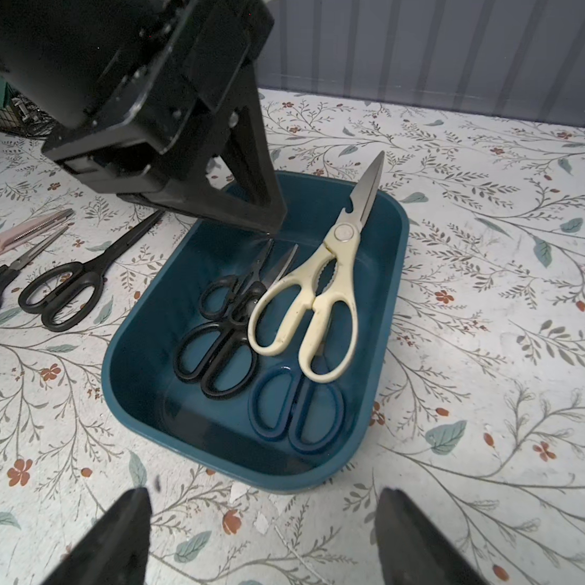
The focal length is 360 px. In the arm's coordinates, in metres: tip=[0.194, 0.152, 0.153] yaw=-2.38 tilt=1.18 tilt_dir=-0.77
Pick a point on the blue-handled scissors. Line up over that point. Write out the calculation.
Blue-handled scissors: pixel (295, 406)
Spot straight below the gripper: (288, 578)
Gap right in the image ≈ 0.008 m
Gap up in the image ≈ 0.093 m
Image right, in the arm's axes = (cos(yaw), sin(yaw)) = (cos(-2.38), sin(-2.38)) = (-0.724, -0.690)
Image up, in the arm's axes = (-sin(yaw), cos(yaw)) = (0.690, -0.724)
Move = gap right × image right + gap up × image up = 0.008 × (-0.724, -0.690) + 0.093 × (0.690, -0.724) = (0.058, -0.073) m
Goal = tip + move = (0.194, 0.152) + (0.058, -0.073) = (0.252, 0.079) m
Length of the move = √(0.058² + (-0.073)²) = 0.093 m
Lined up already (within 0.02 m)? 0.093 ≥ 0.02, so no
